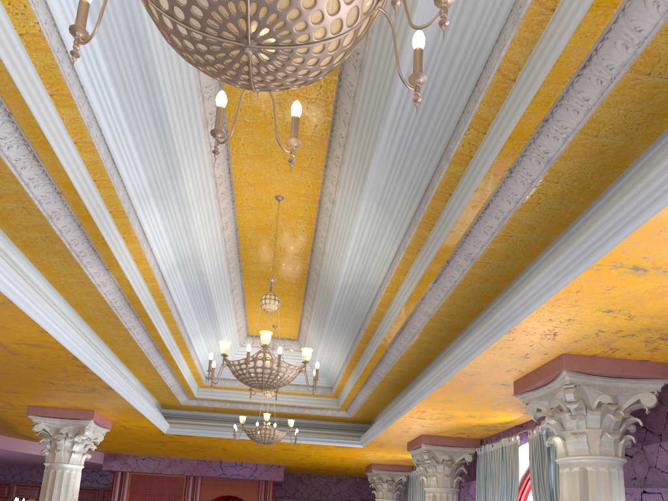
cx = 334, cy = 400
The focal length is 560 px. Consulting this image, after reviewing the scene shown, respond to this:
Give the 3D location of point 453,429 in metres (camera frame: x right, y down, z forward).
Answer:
(1.93, 0.47, 9.01)

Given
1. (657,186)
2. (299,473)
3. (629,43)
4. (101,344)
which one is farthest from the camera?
(299,473)

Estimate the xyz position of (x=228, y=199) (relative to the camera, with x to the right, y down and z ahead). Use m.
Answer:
(-1.10, -2.09, 5.81)

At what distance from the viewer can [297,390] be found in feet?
35.7

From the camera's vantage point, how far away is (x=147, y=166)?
4.61 meters

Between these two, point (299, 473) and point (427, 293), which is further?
point (299, 473)

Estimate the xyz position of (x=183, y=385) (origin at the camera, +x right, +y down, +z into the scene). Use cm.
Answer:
(-267, -26, 990)

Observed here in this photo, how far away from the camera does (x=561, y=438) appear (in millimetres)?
5344

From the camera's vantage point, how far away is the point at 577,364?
16.5 ft

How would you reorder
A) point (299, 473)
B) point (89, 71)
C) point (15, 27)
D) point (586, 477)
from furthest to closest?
1. point (299, 473)
2. point (586, 477)
3. point (89, 71)
4. point (15, 27)

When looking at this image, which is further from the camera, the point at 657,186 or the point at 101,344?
the point at 101,344

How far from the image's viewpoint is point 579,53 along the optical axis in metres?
2.69

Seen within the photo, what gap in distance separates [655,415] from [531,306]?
2200 mm

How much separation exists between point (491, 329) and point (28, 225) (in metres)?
3.85

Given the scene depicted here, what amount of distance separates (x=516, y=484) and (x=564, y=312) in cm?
439

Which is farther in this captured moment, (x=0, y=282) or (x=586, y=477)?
(x=586, y=477)

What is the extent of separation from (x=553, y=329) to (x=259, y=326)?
6141 mm

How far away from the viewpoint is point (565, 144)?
3.17 metres

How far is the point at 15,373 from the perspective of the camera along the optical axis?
6.91 meters

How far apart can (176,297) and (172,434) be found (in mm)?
4798

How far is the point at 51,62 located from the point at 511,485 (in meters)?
7.25

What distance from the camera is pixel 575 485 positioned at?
5.18 metres

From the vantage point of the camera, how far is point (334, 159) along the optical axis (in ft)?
16.4
